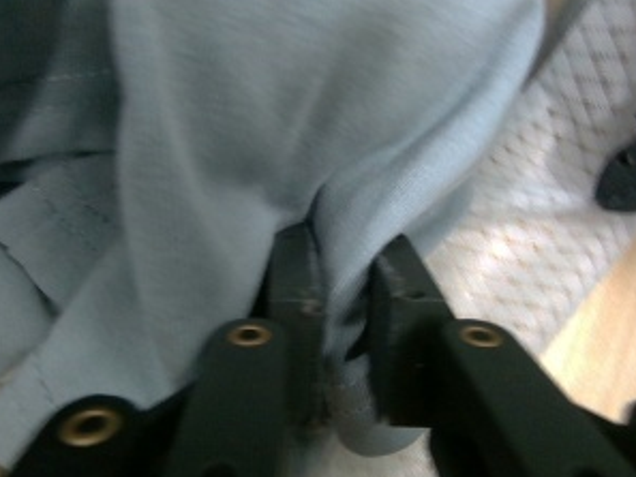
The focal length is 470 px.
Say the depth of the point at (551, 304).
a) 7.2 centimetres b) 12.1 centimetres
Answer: b
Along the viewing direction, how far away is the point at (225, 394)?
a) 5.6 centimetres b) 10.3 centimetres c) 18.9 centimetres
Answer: a
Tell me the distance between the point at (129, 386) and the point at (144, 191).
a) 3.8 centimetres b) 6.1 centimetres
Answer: a
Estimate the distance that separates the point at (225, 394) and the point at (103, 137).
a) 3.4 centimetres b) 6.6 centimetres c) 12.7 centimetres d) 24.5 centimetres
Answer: b
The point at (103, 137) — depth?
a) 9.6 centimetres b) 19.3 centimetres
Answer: a
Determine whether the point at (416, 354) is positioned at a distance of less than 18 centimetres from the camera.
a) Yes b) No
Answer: a
